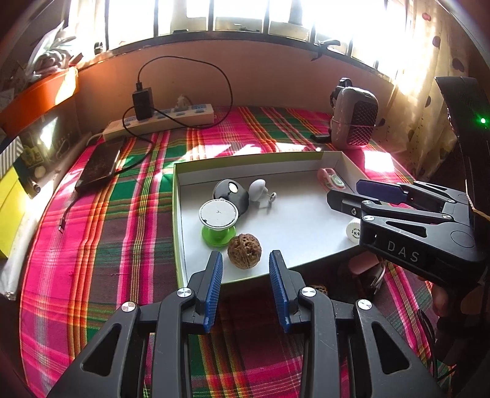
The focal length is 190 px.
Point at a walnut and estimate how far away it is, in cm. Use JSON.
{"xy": [244, 248], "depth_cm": 14.9}
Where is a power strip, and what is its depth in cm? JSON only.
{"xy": [194, 115], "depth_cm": 34.5}
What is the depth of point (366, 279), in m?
0.156
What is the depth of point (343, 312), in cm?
6.5
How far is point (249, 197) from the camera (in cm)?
20.8
